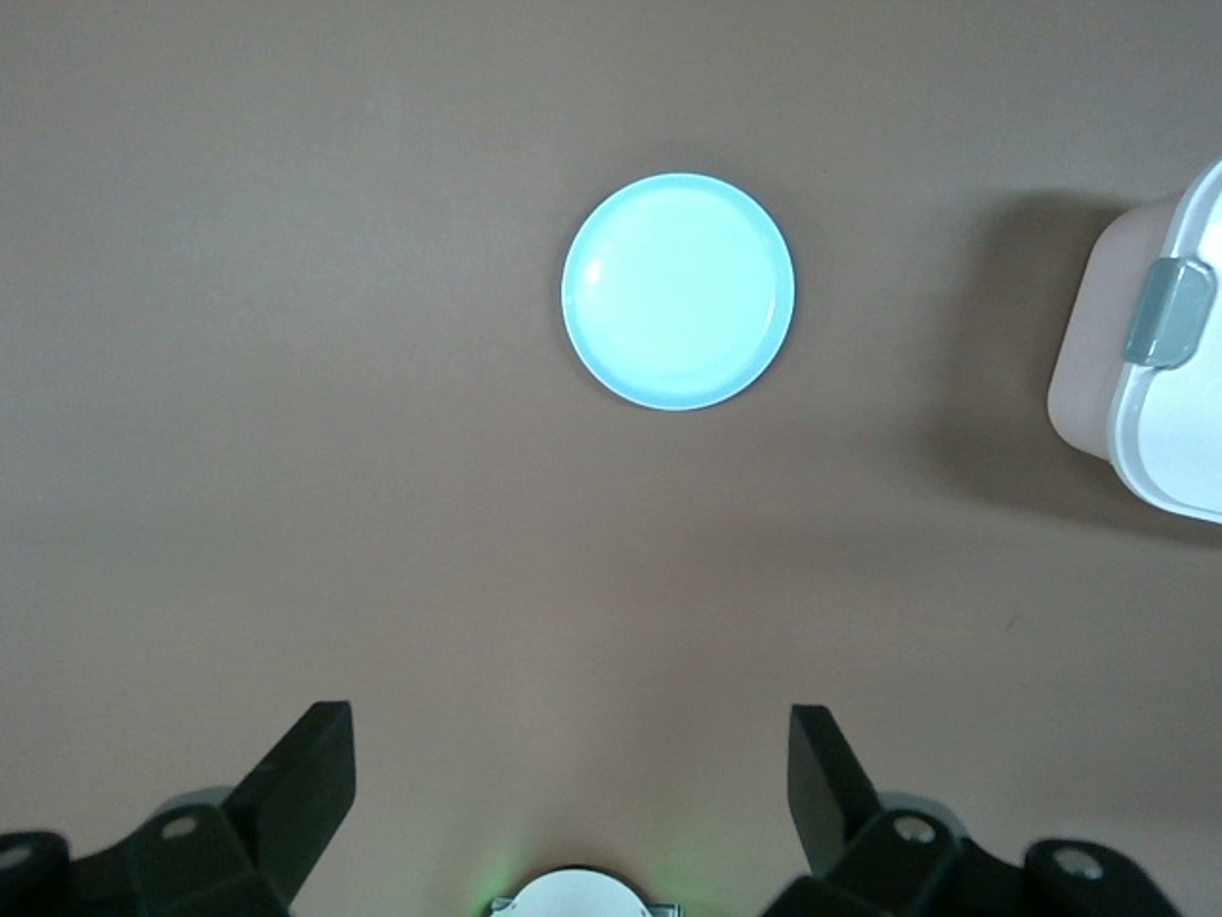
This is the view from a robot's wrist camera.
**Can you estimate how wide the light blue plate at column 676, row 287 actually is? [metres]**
0.186 m

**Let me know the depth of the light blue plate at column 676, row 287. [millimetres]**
603 mm

